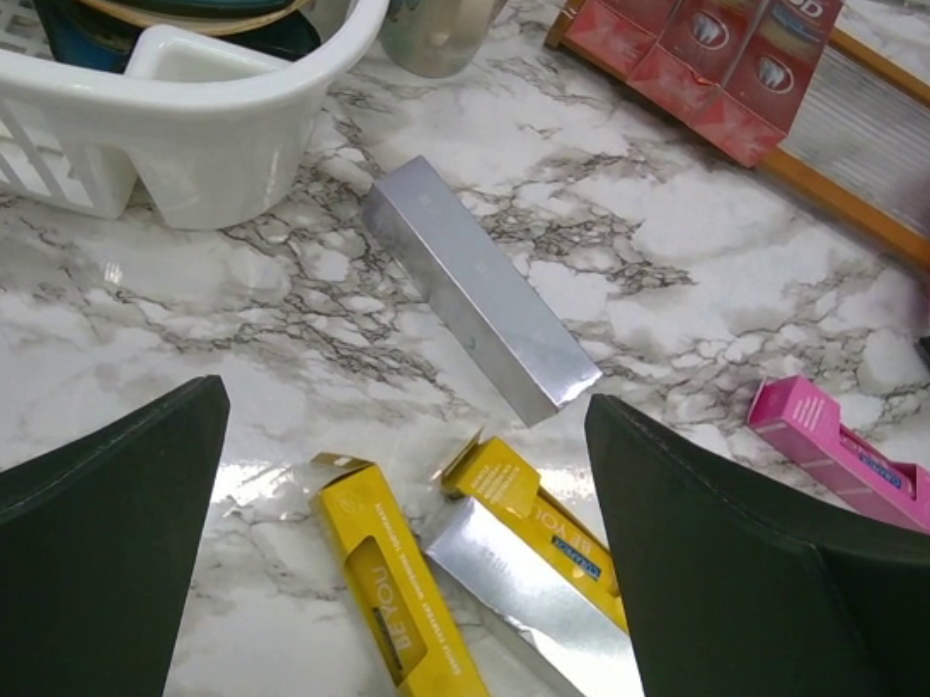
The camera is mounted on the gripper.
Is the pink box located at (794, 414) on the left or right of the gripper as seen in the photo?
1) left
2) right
2
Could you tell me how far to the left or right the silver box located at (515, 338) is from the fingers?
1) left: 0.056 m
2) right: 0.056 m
2
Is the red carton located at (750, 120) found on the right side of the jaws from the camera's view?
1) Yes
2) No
1
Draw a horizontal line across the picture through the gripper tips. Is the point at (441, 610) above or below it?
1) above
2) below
2
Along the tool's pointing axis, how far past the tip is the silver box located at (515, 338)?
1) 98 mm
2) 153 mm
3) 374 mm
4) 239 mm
2
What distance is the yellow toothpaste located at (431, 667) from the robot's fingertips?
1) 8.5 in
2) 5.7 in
1
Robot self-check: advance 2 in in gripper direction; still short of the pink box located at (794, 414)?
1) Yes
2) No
1
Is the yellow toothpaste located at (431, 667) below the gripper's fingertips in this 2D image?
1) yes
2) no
1
